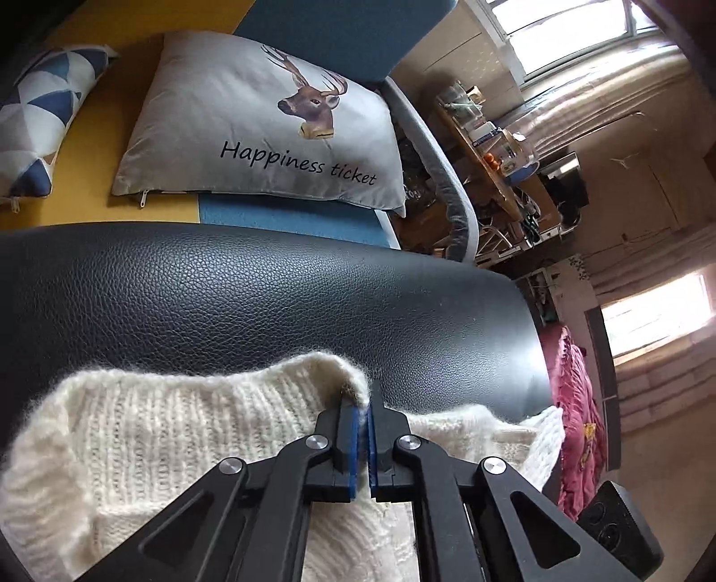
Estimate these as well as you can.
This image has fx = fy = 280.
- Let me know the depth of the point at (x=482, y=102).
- approximately 830 mm
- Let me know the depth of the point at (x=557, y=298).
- approximately 2168 mm
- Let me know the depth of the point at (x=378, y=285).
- approximately 176 mm
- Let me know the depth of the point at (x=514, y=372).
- approximately 316 mm
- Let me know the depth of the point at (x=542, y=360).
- approximately 487 mm
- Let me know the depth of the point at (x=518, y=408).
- approximately 292 mm
